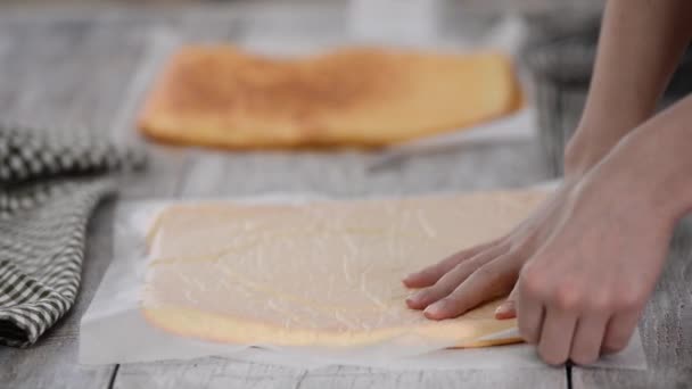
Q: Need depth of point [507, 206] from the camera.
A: Roughly 1136 mm.
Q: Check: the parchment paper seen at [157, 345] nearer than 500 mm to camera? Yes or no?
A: No.
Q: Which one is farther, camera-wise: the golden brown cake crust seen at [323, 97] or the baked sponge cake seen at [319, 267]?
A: The golden brown cake crust.
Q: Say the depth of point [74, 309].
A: Roughly 1041 mm.
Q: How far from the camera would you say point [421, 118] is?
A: Roughly 1360 mm.
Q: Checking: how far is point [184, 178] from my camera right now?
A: Roughly 1290 mm.
